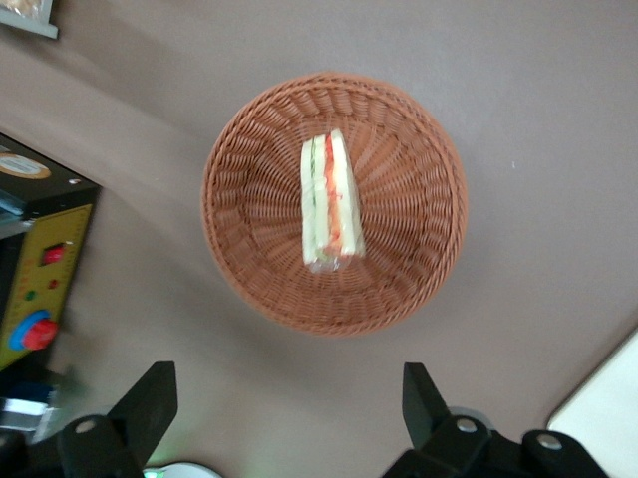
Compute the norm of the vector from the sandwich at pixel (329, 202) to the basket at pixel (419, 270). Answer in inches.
6 inches
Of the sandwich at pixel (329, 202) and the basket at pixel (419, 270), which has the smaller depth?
the sandwich
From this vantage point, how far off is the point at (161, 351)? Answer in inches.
23 inches
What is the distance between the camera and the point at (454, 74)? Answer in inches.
16 inches
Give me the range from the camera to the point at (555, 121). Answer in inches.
16 inches
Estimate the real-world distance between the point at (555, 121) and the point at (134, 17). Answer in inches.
19 inches
